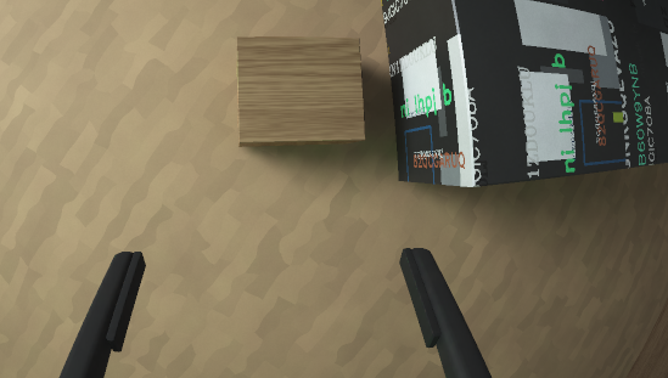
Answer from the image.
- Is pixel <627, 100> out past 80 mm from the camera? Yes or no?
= Yes.
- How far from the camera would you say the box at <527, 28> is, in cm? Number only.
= 15.4
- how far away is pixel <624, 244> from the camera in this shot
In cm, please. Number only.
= 27.8
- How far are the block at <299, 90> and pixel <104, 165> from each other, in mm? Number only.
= 110
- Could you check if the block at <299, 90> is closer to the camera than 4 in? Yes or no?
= No.
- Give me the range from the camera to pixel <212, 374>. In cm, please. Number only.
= 20.5
